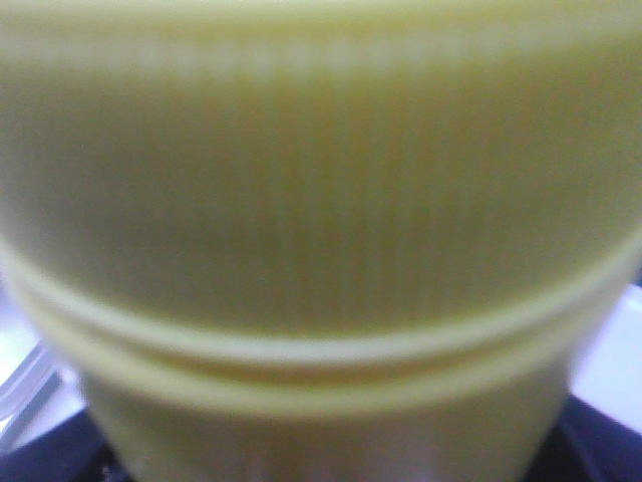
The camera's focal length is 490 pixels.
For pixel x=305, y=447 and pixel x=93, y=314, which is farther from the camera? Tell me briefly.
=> Pixel x=93, y=314 is further.
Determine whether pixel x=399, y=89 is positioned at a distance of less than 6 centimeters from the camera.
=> no
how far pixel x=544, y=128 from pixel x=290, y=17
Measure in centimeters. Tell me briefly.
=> Roughly 9.0 centimeters.
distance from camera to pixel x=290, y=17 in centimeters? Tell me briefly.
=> That's 13.9 centimeters.
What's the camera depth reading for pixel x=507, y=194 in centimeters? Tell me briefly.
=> Pixel x=507, y=194 sits about 16.5 centimeters away.
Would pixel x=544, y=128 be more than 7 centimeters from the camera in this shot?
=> yes
